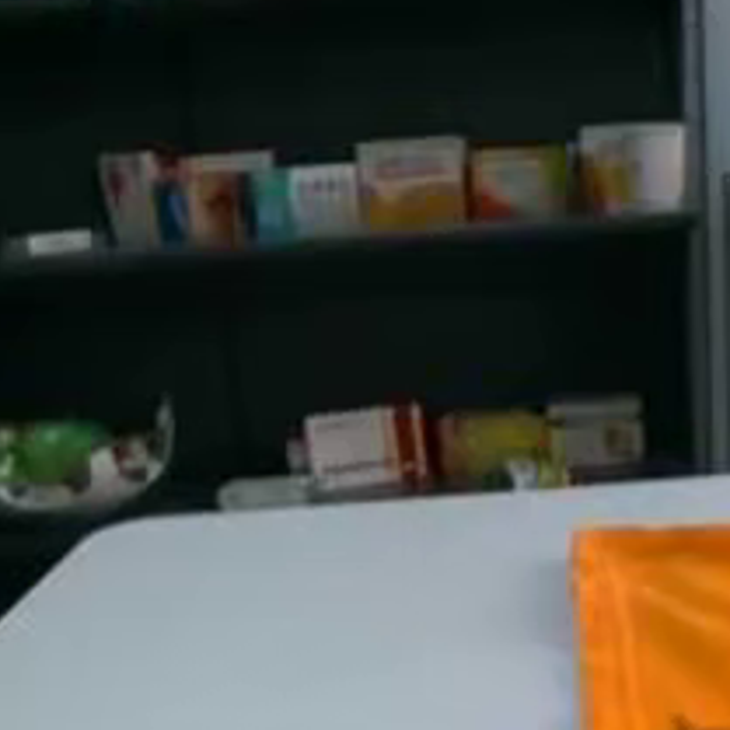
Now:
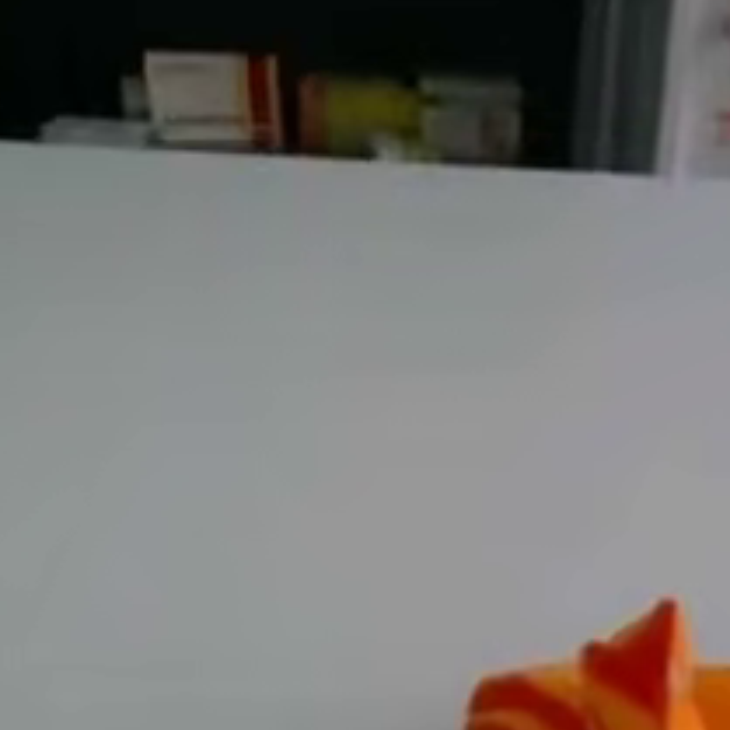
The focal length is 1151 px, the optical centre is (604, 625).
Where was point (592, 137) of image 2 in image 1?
[709, 437]
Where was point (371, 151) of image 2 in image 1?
[507, 476]
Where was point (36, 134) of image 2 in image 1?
[214, 498]
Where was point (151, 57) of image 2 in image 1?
[311, 420]
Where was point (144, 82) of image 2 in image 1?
[306, 441]
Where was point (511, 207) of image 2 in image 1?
[613, 522]
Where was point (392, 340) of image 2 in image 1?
[498, 662]
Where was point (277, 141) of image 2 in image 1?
[423, 474]
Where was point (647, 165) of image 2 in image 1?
out of view
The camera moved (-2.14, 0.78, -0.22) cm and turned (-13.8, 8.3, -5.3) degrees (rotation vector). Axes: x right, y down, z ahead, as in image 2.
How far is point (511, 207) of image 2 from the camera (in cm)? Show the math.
Match in image 1: (613, 522)
Lens distortion: small
Corrected for the turn = (613, 522) rotated by (13.8, -8.3, 5.3) degrees = (464, 222)
Shift in x = 464 - 511 = -47 px
Pixels from centre = 464 - 604 = -140 px
Depth = (focal length · move right - pixels from centre · move ahead) / shift = (1151 · (-2.14) - (-140) · (-0.22)) / (-47) = (-2463.14 - 30.8) / (-47) = -2493.94 / (-47) = 53.1 cm
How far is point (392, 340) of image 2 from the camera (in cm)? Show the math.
Match in image 1: (498, 662)
Lens distortion: small
Corrected for the turn = (498, 662) rotated by (13.8, -8.3, 5.3) degrees = (331, 360)
Shift in x = 331 - 392 = -61 px
Pixels from centre = 331 - 604 = -273 px
Depth = (focal length · move right - pixels from centre · move ahead) / shift = (1151 · (-2.14) - (-273) · (-0.22)) / (-61) = (-2463.14 - 60.06) / (-61) = -2523.2 / (-61) = 41.4 cm
